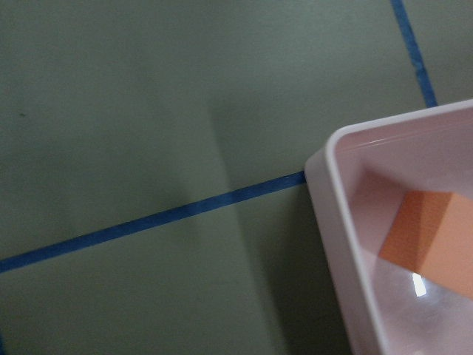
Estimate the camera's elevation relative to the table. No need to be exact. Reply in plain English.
It's 28 centimetres up.
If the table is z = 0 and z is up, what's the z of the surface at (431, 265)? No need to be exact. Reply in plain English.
Its height is 6 centimetres.
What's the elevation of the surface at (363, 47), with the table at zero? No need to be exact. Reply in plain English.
It's 0 centimetres up.
